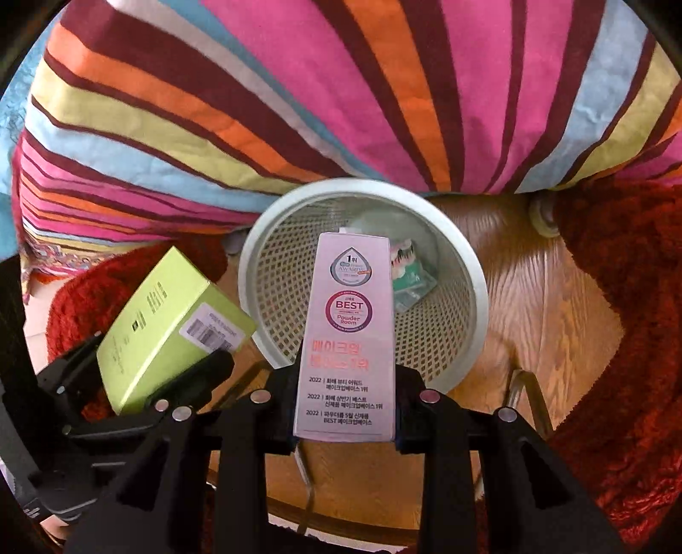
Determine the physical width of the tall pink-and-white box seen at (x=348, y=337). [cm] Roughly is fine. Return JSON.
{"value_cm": 3}
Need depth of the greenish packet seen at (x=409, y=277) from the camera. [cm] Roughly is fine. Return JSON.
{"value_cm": 39}
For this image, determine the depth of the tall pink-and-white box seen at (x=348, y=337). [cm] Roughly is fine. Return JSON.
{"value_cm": 9}
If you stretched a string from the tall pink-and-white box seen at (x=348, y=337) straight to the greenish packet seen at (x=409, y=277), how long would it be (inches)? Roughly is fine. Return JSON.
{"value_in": 13}
